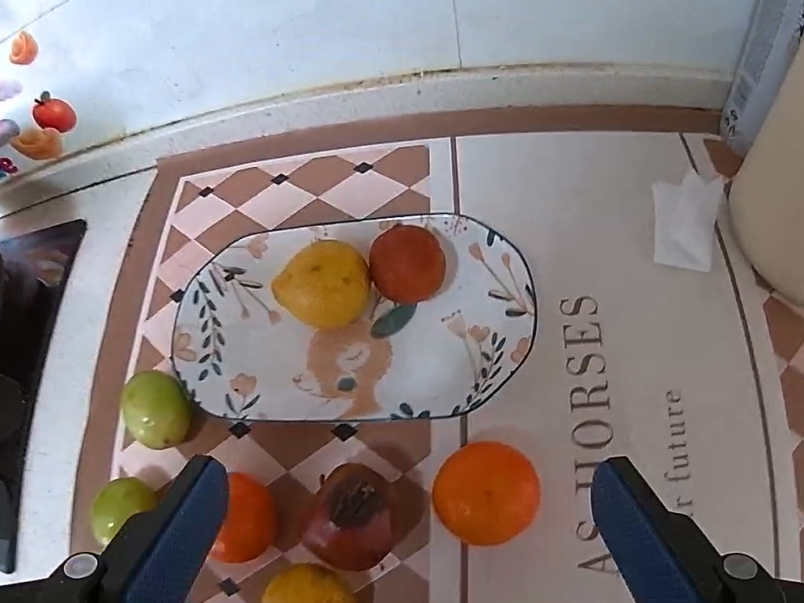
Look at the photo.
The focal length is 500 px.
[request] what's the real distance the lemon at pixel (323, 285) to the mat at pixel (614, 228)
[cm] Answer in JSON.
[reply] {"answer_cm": 24.1}
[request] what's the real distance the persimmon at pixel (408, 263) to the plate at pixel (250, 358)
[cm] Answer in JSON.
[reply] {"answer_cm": 14.8}
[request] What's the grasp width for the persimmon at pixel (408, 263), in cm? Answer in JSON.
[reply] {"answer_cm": 5.4}
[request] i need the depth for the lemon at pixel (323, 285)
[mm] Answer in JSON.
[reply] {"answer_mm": 331}
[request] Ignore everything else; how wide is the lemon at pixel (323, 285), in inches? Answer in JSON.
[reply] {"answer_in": 2.5}
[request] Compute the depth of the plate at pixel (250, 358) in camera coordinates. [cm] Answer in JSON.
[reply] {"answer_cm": 37.9}
